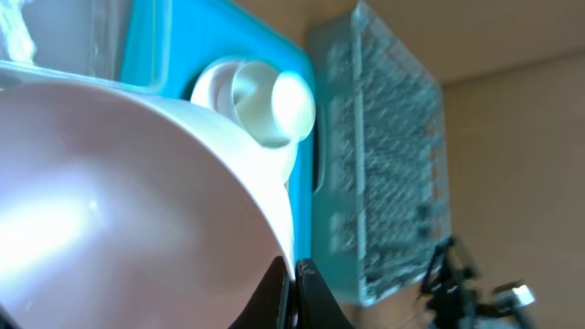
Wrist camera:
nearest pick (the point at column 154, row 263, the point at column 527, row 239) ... the point at column 154, row 263
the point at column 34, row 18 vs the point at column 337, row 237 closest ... the point at column 34, row 18
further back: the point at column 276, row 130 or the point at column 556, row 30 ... the point at column 556, row 30
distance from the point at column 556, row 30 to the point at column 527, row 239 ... 56.2cm
